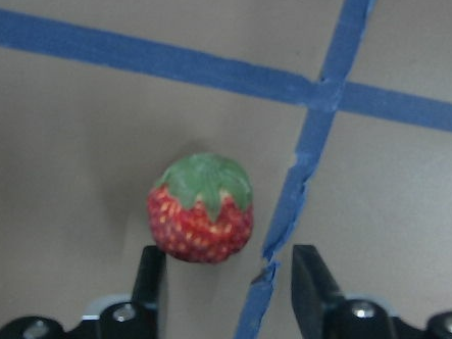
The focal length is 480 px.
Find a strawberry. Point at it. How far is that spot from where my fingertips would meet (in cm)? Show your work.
Where the fingertips would meet: at (231, 274), depth ≈ 15.9 cm
Strawberry: at (201, 200), depth ≈ 13.0 cm
Forward = object depth − fingertip depth = 13.0 − 15.9 = -2.9 cm
Right of the fingertips ≈ -1.0 cm
Down from the fingertips ≈ -2.7 cm
Distance = √(forward² + right² + down²) = √((-2.9)² + (-1.0)² + (-2.7)²) = 4.1 cm
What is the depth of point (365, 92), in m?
0.156
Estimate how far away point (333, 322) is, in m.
0.113
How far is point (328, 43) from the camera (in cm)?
14.7
